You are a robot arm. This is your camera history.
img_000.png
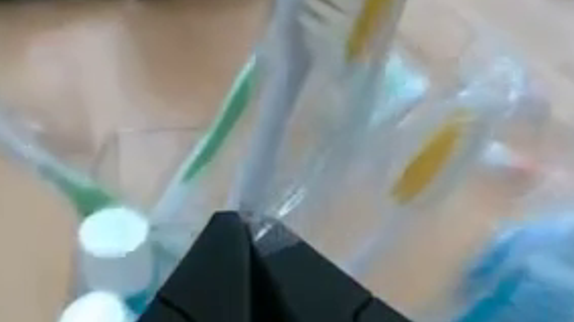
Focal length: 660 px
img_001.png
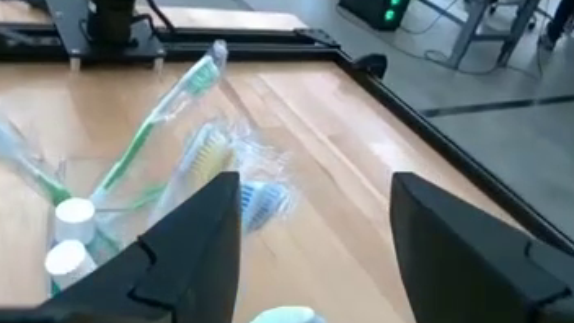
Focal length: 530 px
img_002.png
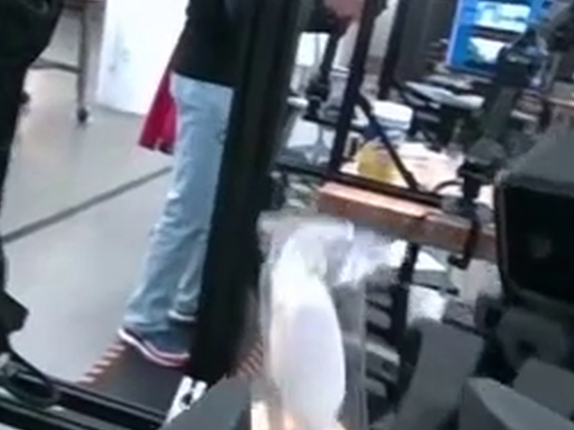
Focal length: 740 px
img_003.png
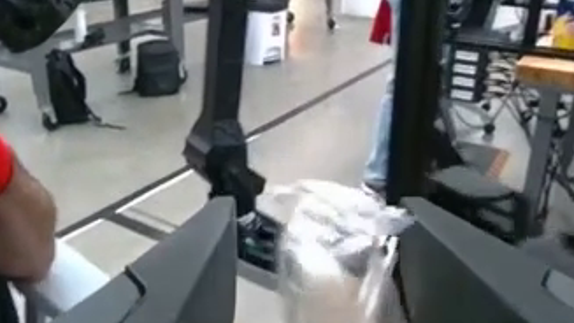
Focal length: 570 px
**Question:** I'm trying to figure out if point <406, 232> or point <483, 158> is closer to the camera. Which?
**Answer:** Point <406, 232>

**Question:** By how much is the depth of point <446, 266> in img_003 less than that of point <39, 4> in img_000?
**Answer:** 40.2 cm

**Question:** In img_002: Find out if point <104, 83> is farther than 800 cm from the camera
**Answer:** No

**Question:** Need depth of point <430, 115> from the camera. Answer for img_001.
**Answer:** 285.8 cm

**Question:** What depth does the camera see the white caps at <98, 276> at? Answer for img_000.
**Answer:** 19.6 cm

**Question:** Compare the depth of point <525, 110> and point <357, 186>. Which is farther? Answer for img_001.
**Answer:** Point <525, 110>

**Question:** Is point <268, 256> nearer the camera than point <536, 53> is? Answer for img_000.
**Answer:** Yes

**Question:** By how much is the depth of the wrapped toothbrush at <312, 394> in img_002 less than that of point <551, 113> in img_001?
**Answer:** 321.5 cm

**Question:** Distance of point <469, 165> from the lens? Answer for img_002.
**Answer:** 189.6 cm

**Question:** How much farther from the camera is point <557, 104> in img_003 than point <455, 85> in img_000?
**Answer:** 120.4 cm

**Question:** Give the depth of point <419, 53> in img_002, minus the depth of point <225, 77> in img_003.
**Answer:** 310.6 cm

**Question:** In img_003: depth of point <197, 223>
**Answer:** 9.1 cm

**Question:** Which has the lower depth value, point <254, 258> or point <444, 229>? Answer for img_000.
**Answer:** Point <254, 258>

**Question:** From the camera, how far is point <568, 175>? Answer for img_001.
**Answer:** 273.6 cm

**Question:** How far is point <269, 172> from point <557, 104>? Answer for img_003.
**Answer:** 149.6 cm

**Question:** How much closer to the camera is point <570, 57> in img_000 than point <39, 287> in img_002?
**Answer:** 241.6 cm

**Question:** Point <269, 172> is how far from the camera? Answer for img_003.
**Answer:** 286.0 cm

